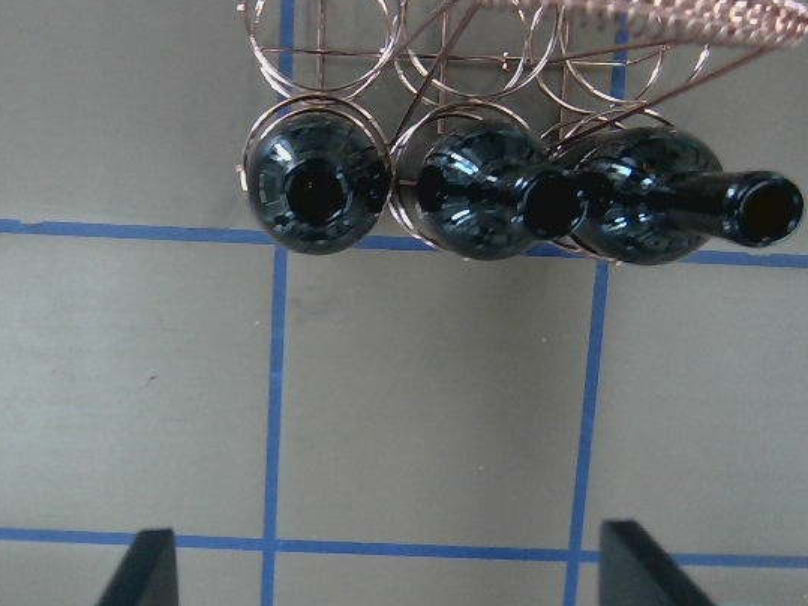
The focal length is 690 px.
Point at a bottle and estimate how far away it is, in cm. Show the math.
Location: (660, 189)
Edges: (670, 127), (691, 251)
Size in pixels = sqrt((691 - 670)**2 + (251 - 127)**2) = 126 px
Real size ~ 6.2 cm
Depth = focal length * real size / size in pixels = 690 * 6.2 / 126 = 34.0 cm
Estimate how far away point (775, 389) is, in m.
0.53
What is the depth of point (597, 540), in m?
0.54
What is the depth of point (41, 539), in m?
0.54
